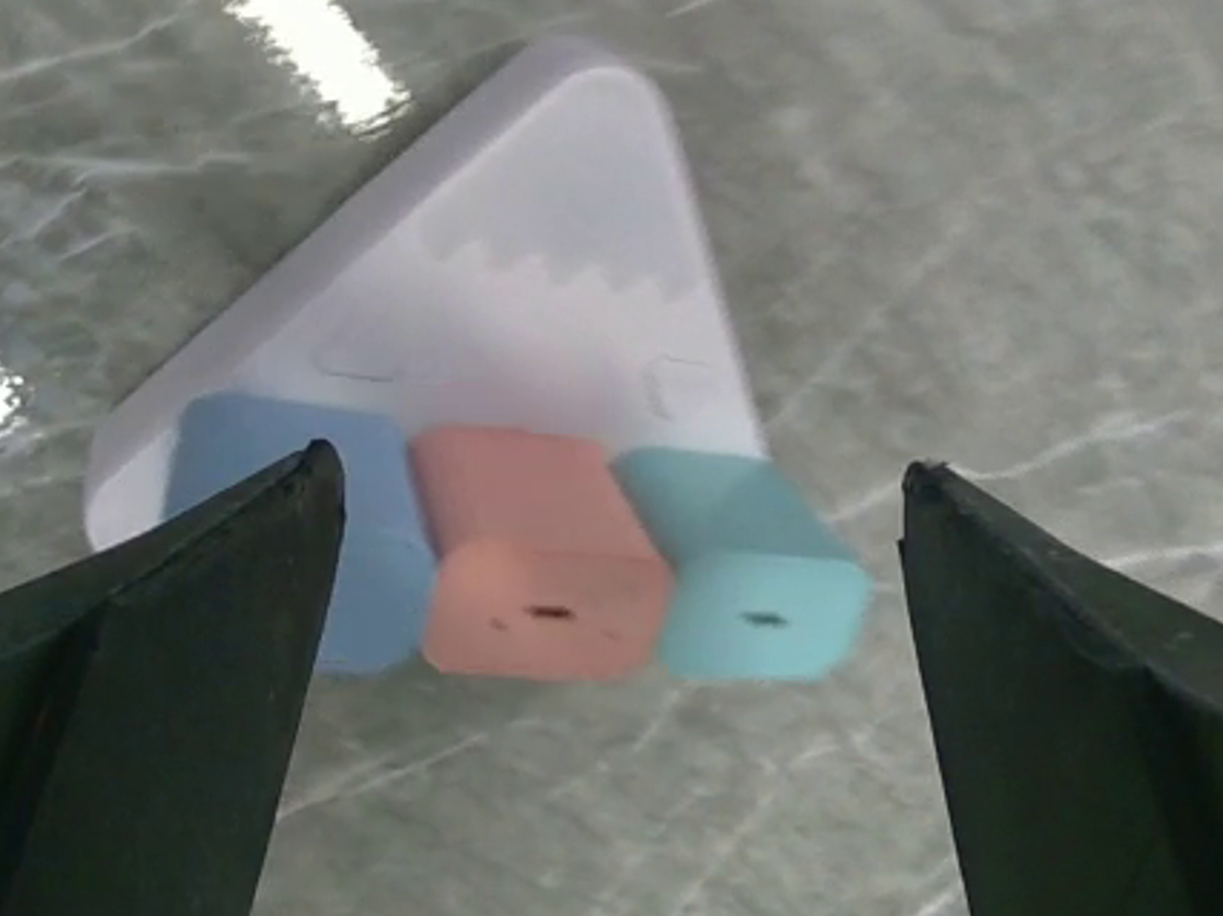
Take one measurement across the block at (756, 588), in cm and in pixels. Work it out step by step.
Real size ≈ 4.7 cm
Endpoints: (726, 456), (778, 680)
Size in the image = √((778 - 726)² + (680 - 456)²) = 230 px
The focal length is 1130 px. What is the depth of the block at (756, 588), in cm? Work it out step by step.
Depth = focal length · real size / size in the image = 1130 · 4.7 / 230 = 23.1 cm
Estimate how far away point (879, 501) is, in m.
0.312
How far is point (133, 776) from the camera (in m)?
0.093
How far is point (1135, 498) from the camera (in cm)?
35.2
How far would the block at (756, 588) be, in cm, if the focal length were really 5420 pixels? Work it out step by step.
Depth = focal length · real size / size in the image = 5420 · 4.7 / 230 = 110.8 cm
